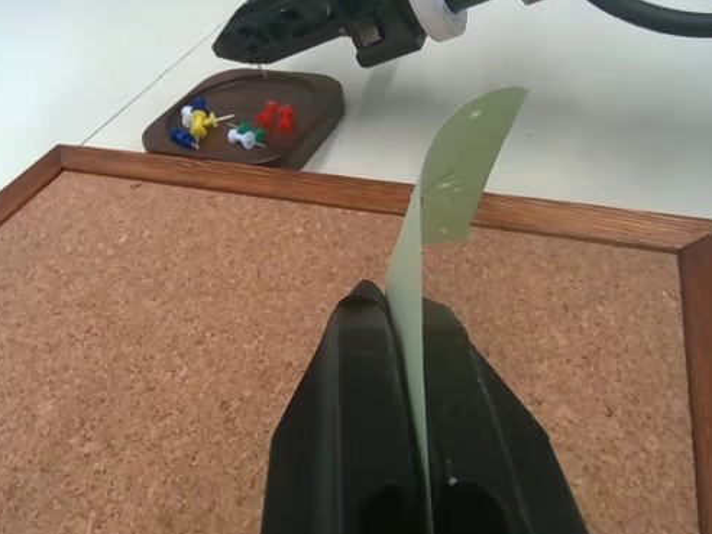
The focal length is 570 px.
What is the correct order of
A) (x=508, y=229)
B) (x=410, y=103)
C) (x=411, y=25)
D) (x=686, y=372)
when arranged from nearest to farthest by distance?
1. (x=686, y=372)
2. (x=508, y=229)
3. (x=411, y=25)
4. (x=410, y=103)

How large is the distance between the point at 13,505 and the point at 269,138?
183 millimetres

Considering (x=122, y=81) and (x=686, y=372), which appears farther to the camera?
(x=122, y=81)

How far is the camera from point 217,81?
0.324 metres

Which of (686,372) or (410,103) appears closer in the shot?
(686,372)

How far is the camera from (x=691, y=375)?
0.500 ft

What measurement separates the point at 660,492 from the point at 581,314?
0.054 m

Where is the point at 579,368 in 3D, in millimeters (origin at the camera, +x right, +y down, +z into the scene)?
(61, 28, 157)

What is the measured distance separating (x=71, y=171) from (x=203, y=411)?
16.7 centimetres

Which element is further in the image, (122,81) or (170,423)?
(122,81)

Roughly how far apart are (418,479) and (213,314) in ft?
0.448

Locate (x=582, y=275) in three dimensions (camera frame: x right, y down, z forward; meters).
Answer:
(0.072, 0.003, 0.182)

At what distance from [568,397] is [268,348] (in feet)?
0.283

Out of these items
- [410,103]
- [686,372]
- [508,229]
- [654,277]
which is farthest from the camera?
[410,103]

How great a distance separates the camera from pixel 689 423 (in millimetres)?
143

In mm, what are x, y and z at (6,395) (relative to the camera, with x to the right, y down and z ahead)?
(-106, 39, 169)

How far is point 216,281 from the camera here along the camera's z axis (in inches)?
7.78

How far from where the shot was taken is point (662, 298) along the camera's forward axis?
0.172 m

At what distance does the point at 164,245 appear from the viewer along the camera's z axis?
0.709 feet

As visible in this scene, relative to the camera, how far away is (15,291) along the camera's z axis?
204 millimetres

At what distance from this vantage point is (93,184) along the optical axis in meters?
0.254

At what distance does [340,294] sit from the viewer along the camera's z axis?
18.7 centimetres
